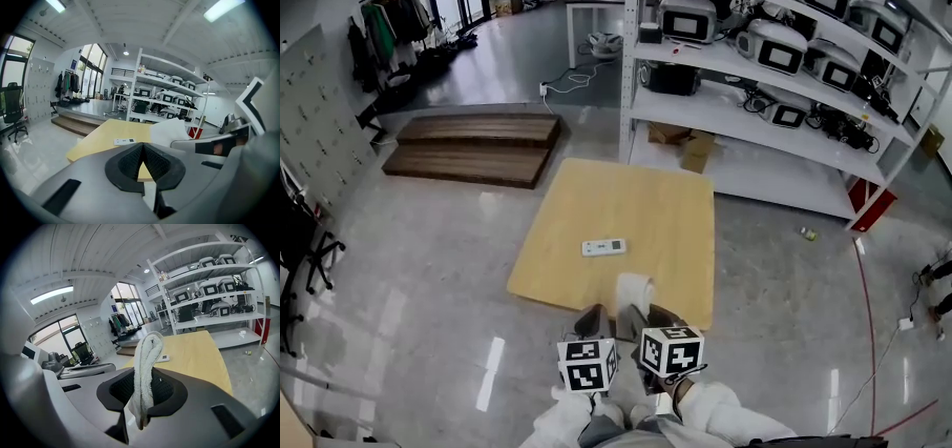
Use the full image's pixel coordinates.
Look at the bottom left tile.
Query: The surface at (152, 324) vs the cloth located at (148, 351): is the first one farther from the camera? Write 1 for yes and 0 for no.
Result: 1
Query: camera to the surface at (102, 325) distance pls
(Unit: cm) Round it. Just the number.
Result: 269
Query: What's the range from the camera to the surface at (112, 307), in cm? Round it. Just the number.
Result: 360
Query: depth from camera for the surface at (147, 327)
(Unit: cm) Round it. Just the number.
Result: 417
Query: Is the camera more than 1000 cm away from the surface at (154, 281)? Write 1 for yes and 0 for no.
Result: 0
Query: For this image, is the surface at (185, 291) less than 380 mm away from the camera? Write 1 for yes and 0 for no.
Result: 0
